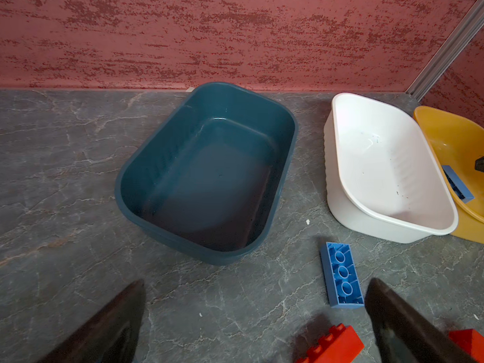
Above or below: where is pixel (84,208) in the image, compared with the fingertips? In the image, pixel (84,208) is above the fingertips.
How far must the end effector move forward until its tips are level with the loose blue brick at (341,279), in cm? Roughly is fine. Something like 11 centimeters.
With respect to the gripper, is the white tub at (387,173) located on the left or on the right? For the white tub at (387,173), it's right.
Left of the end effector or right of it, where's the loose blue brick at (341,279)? Right, I think.
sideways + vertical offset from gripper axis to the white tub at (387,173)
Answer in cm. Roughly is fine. In the gripper's frame, pointing the fingers straight at the white tub at (387,173) calls for a shift of 24 centimeters to the right and 11 centimeters down.
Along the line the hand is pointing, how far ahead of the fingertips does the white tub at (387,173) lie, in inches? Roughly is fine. 11 inches or so.
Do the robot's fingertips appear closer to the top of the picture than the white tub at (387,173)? No.
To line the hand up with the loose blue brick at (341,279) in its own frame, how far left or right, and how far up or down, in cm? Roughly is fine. Go 10 centimeters to the right and 14 centimeters down.
